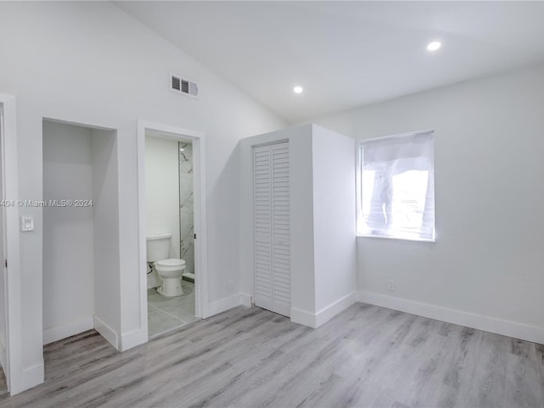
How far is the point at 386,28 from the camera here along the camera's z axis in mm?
2355

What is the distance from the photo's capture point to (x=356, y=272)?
3793mm

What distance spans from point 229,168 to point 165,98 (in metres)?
1.08

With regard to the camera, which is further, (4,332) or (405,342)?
(405,342)

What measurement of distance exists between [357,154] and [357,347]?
2.32m

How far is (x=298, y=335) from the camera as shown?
285 cm

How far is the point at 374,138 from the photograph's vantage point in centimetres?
363

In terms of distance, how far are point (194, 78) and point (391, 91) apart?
2251 millimetres

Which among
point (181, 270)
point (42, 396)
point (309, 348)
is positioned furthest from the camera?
point (181, 270)

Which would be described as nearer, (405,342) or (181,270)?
(405,342)

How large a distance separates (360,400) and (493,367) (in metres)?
1.23

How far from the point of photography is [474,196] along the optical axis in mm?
2900

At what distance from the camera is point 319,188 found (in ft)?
10.2

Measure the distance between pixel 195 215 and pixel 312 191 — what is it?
139 cm

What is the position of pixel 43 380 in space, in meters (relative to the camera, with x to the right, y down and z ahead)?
(-1.73, 1.34, 2.21)

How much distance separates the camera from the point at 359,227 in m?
3.80

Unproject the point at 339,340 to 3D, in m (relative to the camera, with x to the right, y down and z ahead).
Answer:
(0.65, 1.31, 2.75)

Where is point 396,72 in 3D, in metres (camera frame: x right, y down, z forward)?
(1.27, -1.35, 2.92)

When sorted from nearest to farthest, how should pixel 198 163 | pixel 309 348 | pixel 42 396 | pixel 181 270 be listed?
pixel 42 396 < pixel 309 348 < pixel 198 163 < pixel 181 270

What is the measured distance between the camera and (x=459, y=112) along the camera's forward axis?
299 centimetres

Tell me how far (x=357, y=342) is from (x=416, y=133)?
7.84 ft

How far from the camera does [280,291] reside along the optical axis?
338 cm

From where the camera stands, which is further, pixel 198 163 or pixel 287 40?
pixel 198 163
